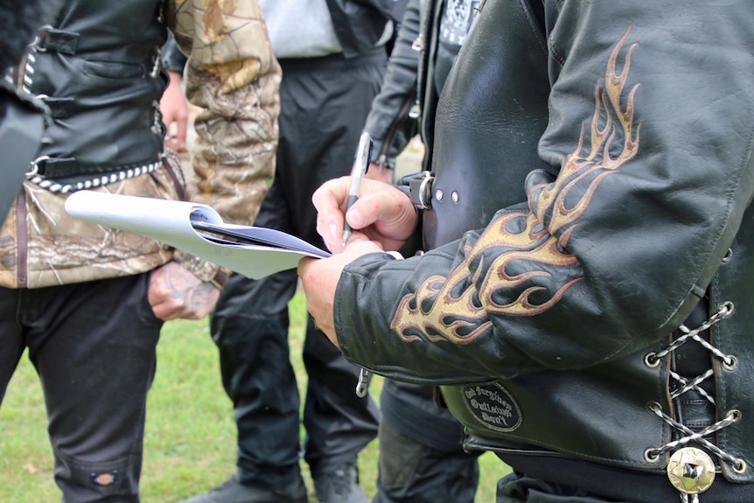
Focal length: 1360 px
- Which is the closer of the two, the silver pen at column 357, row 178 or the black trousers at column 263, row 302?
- the silver pen
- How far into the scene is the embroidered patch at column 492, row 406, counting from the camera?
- 1.42 meters
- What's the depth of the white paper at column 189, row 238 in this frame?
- 1.43 meters
